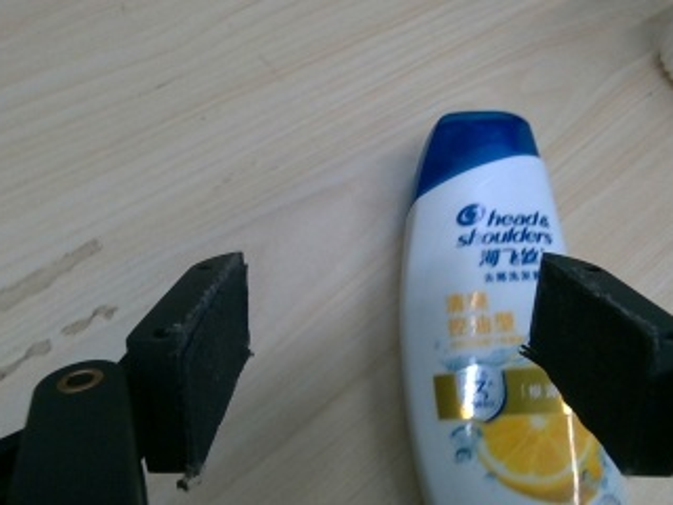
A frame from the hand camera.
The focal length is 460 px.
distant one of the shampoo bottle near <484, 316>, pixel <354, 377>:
pixel <354, 377>
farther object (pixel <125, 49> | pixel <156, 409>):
pixel <125, 49>
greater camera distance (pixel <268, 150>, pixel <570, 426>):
pixel <268, 150>
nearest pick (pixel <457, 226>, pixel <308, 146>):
pixel <457, 226>
